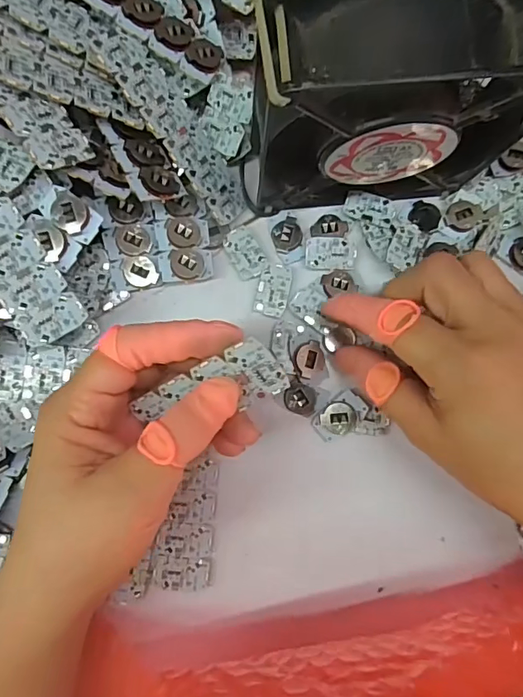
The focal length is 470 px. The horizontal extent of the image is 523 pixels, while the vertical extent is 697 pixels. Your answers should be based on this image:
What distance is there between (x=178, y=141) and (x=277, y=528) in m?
0.220

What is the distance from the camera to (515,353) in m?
0.198

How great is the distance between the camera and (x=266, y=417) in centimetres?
26.7

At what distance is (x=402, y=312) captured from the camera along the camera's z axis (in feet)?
0.706

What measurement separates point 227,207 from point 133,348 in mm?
115

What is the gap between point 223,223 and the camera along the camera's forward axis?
0.268 metres

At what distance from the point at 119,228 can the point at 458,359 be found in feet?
0.618

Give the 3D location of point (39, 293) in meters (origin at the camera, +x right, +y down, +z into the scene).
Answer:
(-0.106, -0.026, 0.227)

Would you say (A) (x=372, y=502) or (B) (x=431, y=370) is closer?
(B) (x=431, y=370)

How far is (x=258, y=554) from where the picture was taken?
10.53 inches

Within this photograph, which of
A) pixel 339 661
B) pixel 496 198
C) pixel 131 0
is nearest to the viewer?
pixel 339 661

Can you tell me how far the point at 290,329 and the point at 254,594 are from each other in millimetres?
150

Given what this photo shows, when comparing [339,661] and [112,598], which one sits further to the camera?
[112,598]

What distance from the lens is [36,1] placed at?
228 millimetres

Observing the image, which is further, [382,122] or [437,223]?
[437,223]

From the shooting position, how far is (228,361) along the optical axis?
0.200 m

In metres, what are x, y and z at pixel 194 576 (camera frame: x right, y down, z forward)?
(-0.037, 0.124, 0.256)

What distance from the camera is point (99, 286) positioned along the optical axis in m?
0.261

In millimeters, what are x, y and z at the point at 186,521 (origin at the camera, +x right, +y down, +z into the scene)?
(-41, 95, 259)

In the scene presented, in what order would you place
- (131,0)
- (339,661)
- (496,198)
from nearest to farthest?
(339,661) → (131,0) → (496,198)

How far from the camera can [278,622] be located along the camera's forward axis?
0.267 meters

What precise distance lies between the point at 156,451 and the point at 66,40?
0.203 m

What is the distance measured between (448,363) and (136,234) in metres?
0.177
